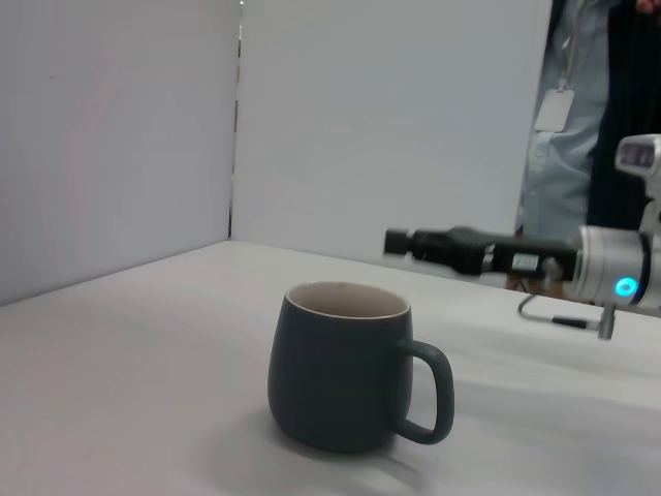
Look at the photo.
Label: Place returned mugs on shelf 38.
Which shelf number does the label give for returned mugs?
Shelf 38
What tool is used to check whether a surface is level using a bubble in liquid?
A spirit level
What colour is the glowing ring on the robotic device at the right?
The glowing ring is bright blue.
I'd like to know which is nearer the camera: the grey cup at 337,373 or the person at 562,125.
the grey cup
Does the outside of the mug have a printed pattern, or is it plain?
The outside of the mug is plain, with no printed pattern.
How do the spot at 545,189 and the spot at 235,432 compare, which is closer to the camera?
the spot at 235,432
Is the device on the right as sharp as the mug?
No, the device on the right looks blurrier than the mug.
